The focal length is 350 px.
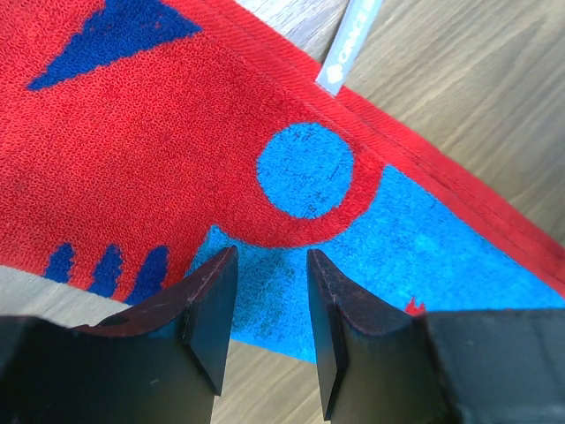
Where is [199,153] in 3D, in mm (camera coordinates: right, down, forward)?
(-36, -27, 145)

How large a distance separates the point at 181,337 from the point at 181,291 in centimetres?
2.5

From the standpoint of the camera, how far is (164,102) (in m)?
0.136

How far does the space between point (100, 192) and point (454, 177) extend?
0.177 metres

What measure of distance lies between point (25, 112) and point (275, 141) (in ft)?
0.311

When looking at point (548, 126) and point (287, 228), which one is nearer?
point (287, 228)

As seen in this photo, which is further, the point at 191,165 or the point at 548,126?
the point at 548,126

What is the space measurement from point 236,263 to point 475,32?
0.540 ft

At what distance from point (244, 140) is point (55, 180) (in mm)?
75

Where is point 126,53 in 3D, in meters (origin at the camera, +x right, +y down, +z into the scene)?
(-0.059, -0.061, 0.127)

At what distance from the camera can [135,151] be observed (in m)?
0.138

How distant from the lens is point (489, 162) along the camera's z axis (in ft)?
0.658

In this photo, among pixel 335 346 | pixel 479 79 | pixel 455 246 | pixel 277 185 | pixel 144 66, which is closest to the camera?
pixel 335 346

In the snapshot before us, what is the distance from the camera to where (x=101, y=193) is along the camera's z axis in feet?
0.452

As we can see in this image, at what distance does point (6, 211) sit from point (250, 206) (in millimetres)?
94

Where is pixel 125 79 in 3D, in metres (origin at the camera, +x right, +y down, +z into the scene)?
(-0.060, -0.052, 0.130)

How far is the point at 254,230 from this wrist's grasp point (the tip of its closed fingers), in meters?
0.020

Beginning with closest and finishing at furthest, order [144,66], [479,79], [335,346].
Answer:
[335,346] < [144,66] < [479,79]

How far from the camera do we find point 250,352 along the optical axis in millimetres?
185

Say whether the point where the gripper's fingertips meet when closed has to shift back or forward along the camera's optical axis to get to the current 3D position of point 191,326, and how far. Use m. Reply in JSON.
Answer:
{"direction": "back", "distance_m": 0.070}

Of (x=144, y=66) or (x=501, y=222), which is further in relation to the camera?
(x=501, y=222)

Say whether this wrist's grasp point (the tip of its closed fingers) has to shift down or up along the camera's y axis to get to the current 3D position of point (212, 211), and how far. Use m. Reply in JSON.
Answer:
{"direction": "up", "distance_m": 0.019}

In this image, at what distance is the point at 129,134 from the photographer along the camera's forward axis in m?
0.135

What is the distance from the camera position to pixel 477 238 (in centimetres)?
20.5

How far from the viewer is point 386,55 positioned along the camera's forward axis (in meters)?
0.161

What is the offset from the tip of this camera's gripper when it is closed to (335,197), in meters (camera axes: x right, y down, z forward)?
(0.031, -0.026, 0.022)
